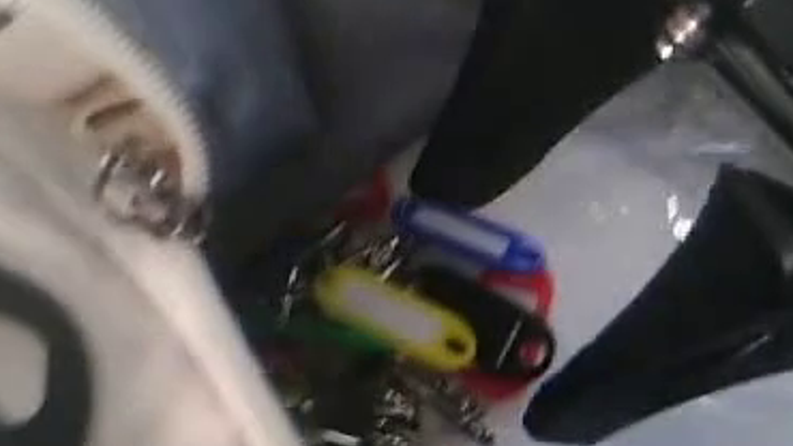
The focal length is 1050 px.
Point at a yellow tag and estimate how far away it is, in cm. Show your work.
Position in the image: (352, 294)
Edge pixels: (319, 279), (474, 357)
Size in pixels = sqrt((474 - 319)^2 + (357 - 279)^2) = 174 px
Actual size: about 4.7 cm
Distance = focal length * actual size / size in pixels = 1050 * 4.7 / 174 = 28.4 cm
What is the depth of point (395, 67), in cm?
31.4
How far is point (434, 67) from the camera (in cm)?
31.7
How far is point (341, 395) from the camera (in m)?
0.274
